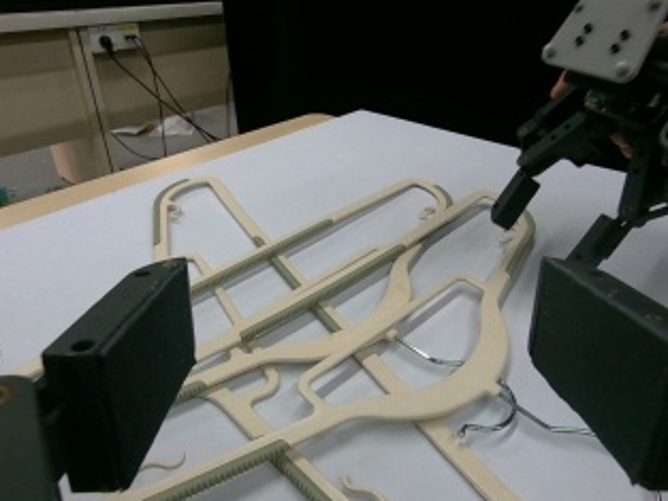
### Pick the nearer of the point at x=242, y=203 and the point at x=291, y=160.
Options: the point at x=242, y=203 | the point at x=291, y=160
the point at x=242, y=203

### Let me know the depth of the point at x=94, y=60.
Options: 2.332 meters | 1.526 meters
1.526 meters

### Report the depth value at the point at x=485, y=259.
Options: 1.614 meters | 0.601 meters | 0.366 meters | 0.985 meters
0.366 meters

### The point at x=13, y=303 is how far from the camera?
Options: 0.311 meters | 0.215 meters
0.311 meters

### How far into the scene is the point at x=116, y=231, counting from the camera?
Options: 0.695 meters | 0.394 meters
0.394 meters

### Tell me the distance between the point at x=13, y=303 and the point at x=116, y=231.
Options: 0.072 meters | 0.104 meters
0.104 meters

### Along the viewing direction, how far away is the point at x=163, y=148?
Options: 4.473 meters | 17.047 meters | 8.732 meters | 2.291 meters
2.291 meters

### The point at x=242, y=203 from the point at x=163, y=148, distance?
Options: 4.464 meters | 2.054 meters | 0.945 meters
2.054 meters

